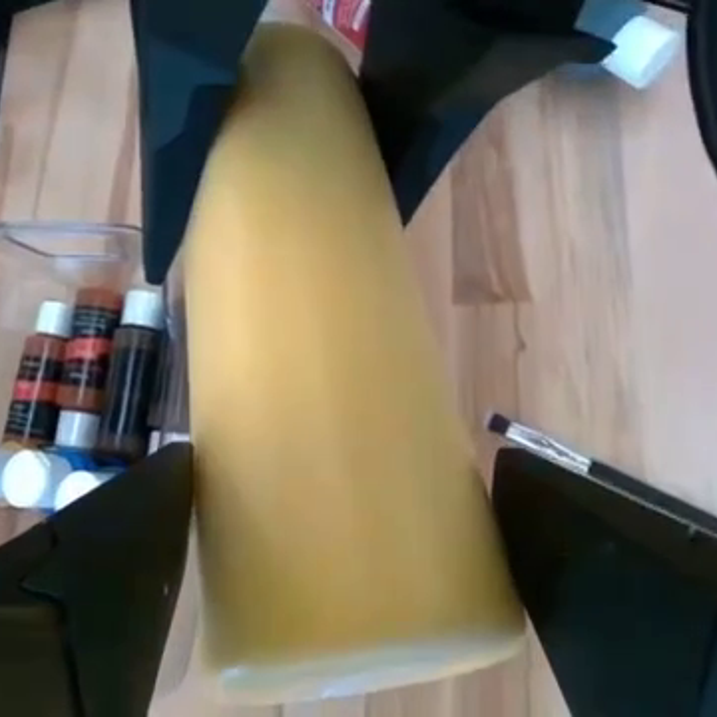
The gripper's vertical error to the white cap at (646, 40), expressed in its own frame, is 9 cm up.
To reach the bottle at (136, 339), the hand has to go left.
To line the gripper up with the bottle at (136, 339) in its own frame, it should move 10 cm left and 7 cm down.
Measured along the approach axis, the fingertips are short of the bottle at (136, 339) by 27 cm.
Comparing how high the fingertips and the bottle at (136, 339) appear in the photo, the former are lower.
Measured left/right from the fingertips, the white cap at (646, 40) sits 16 cm right.
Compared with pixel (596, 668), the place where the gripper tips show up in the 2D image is higher.
